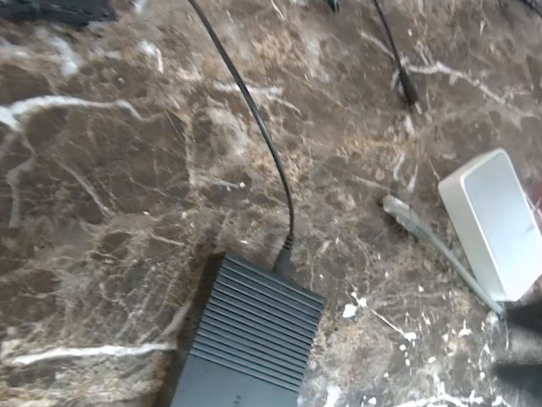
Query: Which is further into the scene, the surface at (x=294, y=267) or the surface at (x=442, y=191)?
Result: the surface at (x=442, y=191)
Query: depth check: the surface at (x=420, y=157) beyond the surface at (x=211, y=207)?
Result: yep
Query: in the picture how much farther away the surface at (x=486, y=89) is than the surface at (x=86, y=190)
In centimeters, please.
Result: 16.7 centimetres
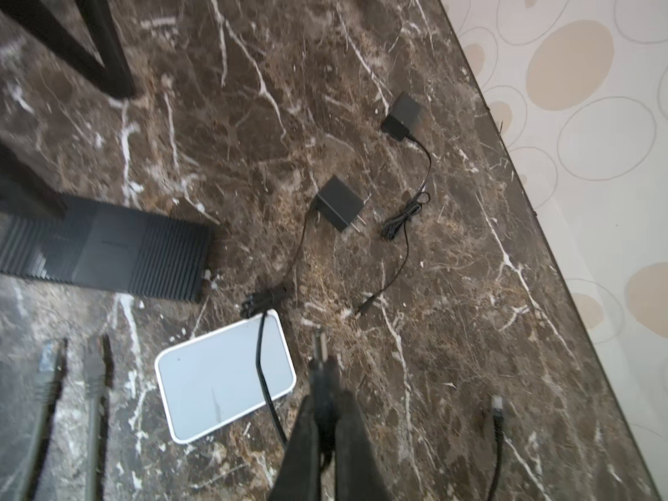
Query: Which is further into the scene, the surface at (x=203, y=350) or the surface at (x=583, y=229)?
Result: the surface at (x=583, y=229)
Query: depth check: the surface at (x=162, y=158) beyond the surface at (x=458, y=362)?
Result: nope
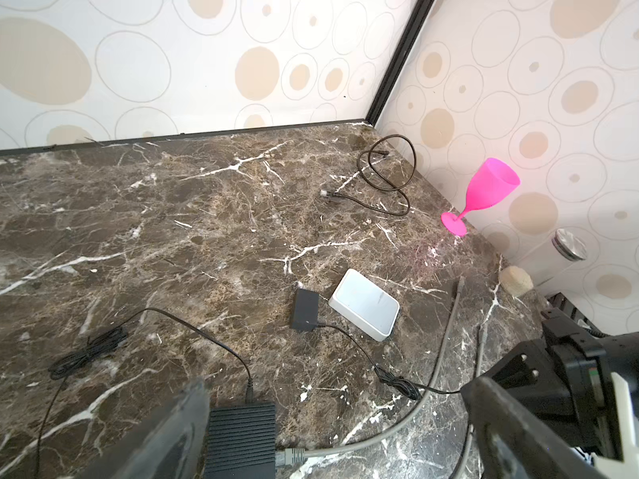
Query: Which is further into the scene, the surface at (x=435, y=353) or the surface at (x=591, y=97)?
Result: the surface at (x=591, y=97)
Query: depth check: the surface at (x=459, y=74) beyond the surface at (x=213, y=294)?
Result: yep
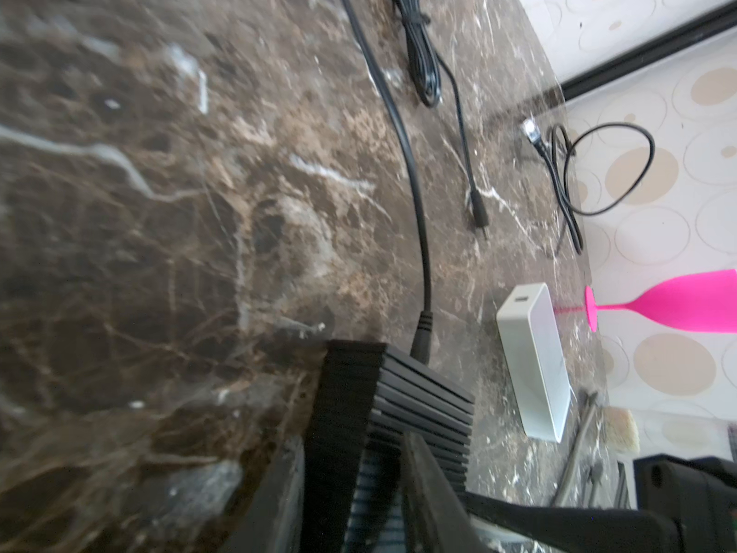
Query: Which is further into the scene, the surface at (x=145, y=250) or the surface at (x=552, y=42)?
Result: the surface at (x=552, y=42)
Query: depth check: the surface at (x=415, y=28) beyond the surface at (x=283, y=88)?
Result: yep
